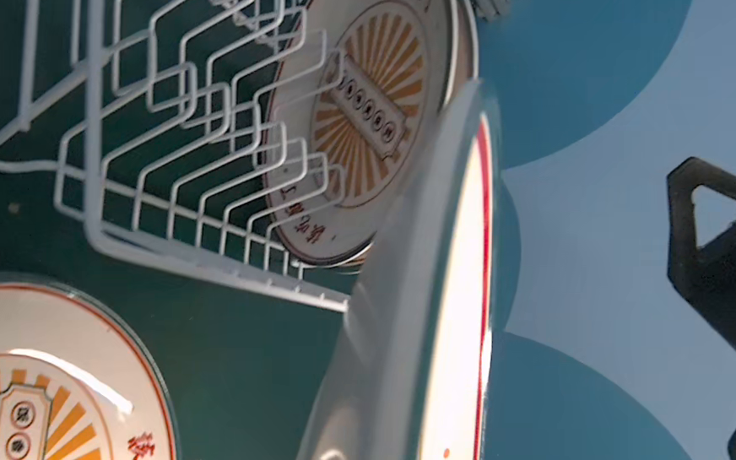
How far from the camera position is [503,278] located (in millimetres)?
829

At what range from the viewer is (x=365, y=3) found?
1.298 ft

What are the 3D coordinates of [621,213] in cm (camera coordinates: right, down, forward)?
(31.2, -1.0, 79.2)

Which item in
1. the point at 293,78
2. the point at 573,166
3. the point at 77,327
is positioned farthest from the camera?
the point at 573,166

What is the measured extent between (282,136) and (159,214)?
12.0 cm

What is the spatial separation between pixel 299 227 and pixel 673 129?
0.572 metres

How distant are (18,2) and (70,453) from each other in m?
0.209

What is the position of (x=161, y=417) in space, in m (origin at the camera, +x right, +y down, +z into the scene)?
(-0.118, 0.099, 0.297)

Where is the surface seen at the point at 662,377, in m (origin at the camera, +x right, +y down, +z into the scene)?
(0.351, 0.175, 0.743)

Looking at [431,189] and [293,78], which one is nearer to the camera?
[431,189]

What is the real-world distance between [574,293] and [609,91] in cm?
24.7

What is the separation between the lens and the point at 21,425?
232 millimetres

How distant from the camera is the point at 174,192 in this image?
0.341m

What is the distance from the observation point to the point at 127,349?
28.5cm

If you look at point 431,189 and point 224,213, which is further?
point 224,213

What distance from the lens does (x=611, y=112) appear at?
2.678 feet

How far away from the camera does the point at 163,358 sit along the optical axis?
0.333m

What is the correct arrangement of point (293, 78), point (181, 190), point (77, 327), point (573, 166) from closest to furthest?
point (77, 327) < point (181, 190) < point (293, 78) < point (573, 166)

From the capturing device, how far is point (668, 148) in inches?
30.89

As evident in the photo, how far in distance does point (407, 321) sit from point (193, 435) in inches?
12.39

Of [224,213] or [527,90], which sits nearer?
[224,213]

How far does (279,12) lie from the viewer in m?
0.432

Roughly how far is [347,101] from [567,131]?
513 mm
